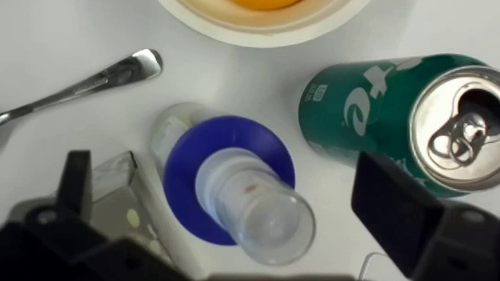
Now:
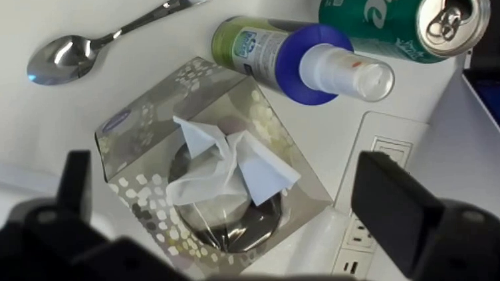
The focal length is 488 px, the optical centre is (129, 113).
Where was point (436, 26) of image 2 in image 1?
[444, 140]
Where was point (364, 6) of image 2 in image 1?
[345, 102]
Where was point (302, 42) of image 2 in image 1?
[203, 142]
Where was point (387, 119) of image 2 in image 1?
hidden
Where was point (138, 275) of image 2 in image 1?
on the gripper
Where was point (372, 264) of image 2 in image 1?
out of view
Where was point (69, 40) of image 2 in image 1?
out of view
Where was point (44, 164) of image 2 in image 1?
out of view
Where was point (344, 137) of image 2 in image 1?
out of view
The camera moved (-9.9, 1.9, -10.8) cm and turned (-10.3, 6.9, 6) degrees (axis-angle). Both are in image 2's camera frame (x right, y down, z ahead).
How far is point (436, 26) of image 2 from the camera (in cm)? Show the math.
Same point in image 1: (444, 140)
Lens distortion: small
With the camera's turn undone = (444, 140) rotated by (10.3, -6.9, -6) degrees = (366, 25)
Disparity in x = 366 - 436 = -70 px
Pixels from centre = 366 - 129 = 237 px
Depth = (focal length * move right - pixels from centre * move ahead) / disparity = (488 * (-9.9) - 237 * (-10.8)) / (-70) = (-4831.2 - (-2559.6)) / (-70) = -2271.6 / (-70) = 32.5 cm
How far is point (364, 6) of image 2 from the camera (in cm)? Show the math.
Same point in image 1: (345, 102)
Lens distortion: small
With the camera's turn undone = (345, 102) rotated by (10.3, -6.9, -6) degrees = (275, -4)
Disparity in x = 275 - 364 = -89 px
Pixels from centre = 275 - 129 = 146 px
Depth = (focal length * move right - pixels from centre * move ahead) / disparity = (488 * (-9.9) - 146 * (-10.8)) / (-89) = (-4831.2 - (-1576.8)) / (-89) = -3254.4 / (-89) = 36.6 cm
